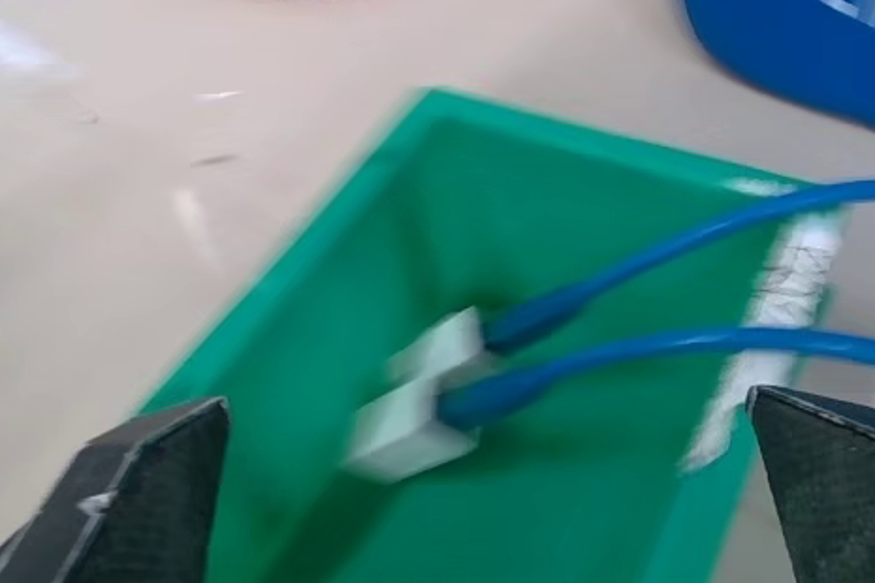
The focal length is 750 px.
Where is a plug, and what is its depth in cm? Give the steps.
Location: (399, 439)
Opposite edges: (384, 398), (420, 470)
Apparent size = sqrt((420 - 384)^2 + (470 - 398)^2) = 80 px
Actual size ≈ 2.2 cm
Distance from the camera = focal length * actual size / apparent size = 750 * 2.2 / 80 = 20.6 cm
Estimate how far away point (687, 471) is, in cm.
13.8
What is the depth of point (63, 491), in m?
0.070
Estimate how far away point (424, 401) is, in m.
0.192
